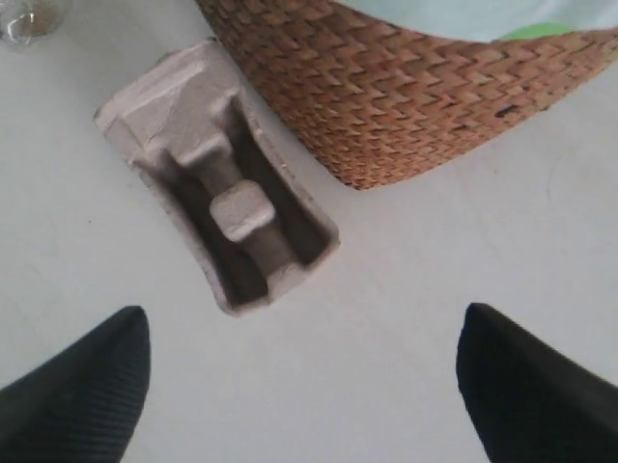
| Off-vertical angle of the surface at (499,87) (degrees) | 1 |
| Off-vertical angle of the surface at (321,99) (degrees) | 2 |
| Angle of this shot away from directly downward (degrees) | 9 |
